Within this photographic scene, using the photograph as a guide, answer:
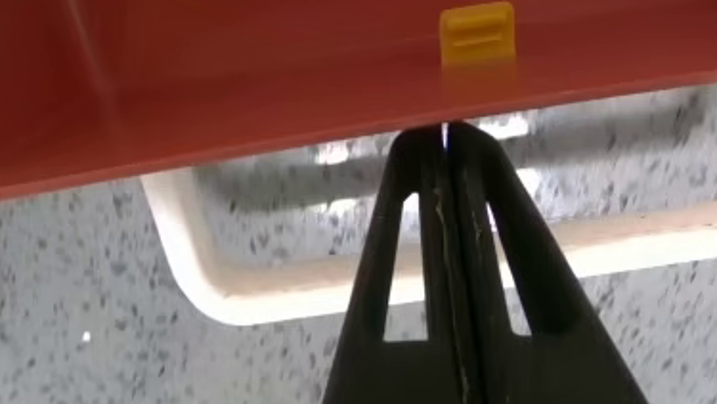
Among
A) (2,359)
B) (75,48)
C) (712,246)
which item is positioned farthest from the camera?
(2,359)

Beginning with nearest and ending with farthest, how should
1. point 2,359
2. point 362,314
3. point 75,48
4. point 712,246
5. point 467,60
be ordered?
1. point 362,314
2. point 467,60
3. point 75,48
4. point 712,246
5. point 2,359

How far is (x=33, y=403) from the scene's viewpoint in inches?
8.42

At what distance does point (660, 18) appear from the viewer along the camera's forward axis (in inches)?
5.32

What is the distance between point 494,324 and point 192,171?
0.122 meters

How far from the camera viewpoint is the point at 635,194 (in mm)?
180

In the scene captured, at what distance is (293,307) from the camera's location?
0.181 metres

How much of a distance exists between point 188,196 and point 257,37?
5.2 cm

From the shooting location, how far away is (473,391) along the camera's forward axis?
0.073 metres

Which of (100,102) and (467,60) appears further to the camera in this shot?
(100,102)

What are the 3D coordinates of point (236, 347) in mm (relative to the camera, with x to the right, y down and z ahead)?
(-39, 46, 204)

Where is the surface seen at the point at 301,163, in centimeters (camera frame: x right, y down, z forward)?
(-1.6, -1.1, 17.7)

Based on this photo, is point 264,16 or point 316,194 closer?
point 264,16

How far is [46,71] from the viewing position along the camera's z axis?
13.4 cm

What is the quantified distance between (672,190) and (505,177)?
0.105 metres

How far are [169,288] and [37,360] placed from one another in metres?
0.053

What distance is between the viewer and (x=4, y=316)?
7.88 inches

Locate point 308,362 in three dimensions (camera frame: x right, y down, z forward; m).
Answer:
(-0.016, 0.052, 0.206)

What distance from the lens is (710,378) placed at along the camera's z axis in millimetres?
207

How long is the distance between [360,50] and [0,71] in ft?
0.250

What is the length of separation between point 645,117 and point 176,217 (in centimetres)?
13.4

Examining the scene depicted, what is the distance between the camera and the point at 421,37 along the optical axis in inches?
5.84

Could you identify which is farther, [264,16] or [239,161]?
[239,161]
